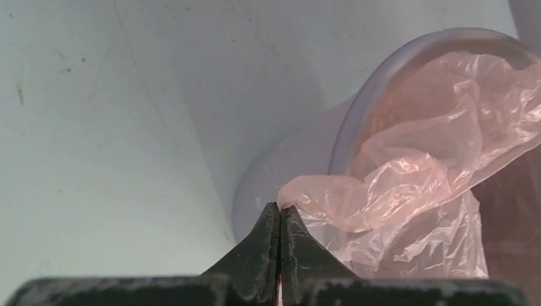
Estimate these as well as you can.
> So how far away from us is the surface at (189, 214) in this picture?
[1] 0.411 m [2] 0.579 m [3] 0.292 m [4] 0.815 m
[1] 0.411 m
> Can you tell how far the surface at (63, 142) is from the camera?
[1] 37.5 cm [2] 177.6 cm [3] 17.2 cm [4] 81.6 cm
[1] 37.5 cm
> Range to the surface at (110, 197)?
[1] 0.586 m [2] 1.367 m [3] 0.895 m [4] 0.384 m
[4] 0.384 m
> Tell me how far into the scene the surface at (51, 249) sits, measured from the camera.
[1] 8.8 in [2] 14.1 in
[2] 14.1 in
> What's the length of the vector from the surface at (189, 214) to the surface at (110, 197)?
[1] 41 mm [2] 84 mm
[2] 84 mm
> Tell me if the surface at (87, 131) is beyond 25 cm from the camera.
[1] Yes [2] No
[1] Yes
